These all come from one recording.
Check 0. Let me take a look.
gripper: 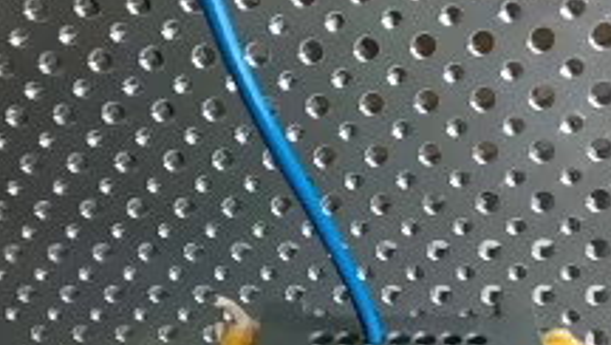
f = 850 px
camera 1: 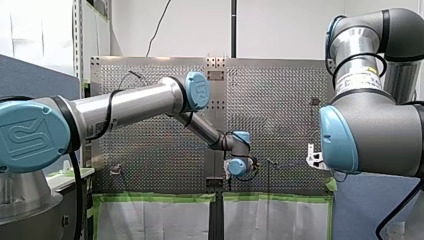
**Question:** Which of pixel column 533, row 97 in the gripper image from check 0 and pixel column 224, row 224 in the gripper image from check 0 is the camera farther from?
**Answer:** pixel column 224, row 224 in the gripper image from check 0

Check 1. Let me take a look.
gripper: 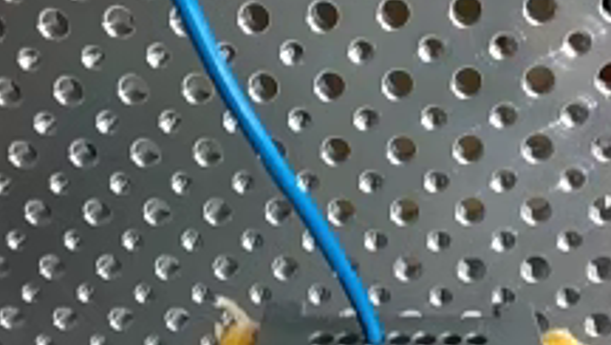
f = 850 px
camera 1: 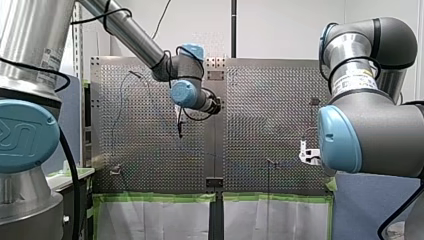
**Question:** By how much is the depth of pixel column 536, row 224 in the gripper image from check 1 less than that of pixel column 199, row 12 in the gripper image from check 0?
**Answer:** 5.5 centimeters

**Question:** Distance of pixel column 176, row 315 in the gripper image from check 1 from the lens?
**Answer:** ~29.5 centimeters

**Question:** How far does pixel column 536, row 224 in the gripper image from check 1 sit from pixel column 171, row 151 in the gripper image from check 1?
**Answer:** ~11.4 centimeters

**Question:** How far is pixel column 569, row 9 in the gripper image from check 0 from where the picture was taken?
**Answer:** ~28.0 centimeters

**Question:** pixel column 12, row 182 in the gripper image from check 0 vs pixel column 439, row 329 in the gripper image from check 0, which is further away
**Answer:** pixel column 12, row 182 in the gripper image from check 0

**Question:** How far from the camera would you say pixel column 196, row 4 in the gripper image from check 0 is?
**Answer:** ~31.3 centimeters

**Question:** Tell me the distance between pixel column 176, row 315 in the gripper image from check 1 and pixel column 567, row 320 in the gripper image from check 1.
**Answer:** ~13.1 centimeters

